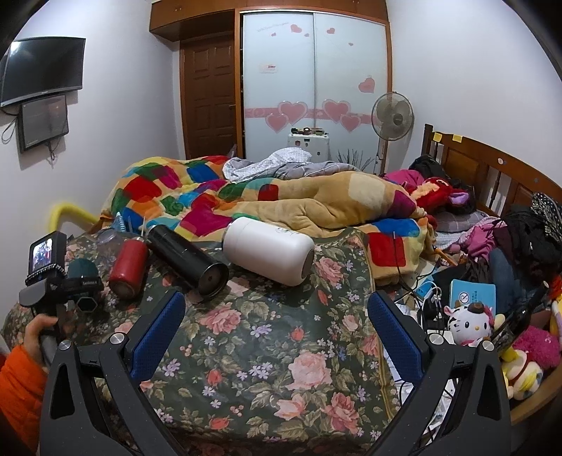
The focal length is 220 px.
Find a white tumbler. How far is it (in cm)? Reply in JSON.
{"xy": [280, 254], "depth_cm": 30.7}
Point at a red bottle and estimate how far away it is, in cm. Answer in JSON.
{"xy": [127, 273], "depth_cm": 29.6}
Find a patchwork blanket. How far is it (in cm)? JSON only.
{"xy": [186, 195], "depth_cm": 89.4}
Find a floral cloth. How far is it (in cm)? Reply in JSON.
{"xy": [266, 363], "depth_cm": 23.6}
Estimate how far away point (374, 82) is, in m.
1.631
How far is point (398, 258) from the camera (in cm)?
53.4
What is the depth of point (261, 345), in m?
0.257
